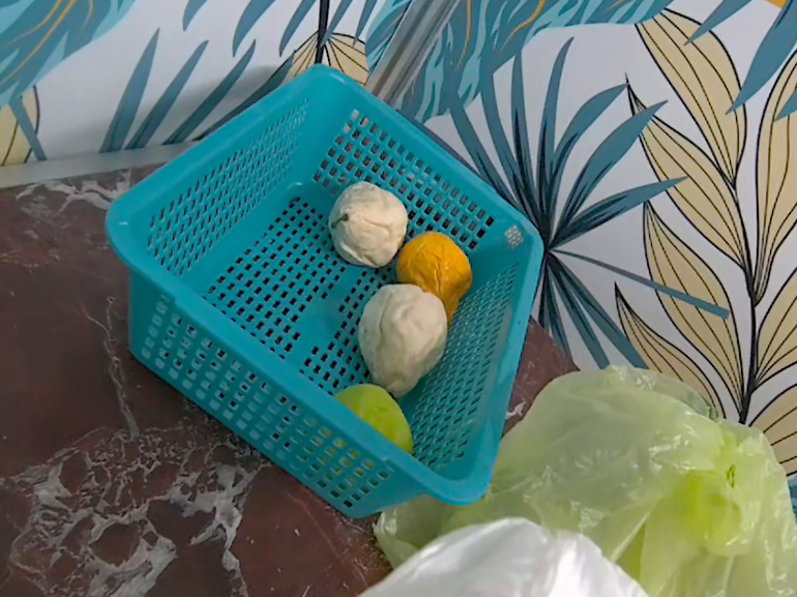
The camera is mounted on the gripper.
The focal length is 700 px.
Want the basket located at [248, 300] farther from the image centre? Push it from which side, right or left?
right
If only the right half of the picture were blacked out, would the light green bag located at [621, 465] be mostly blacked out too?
yes
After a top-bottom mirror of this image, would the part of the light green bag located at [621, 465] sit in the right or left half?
right
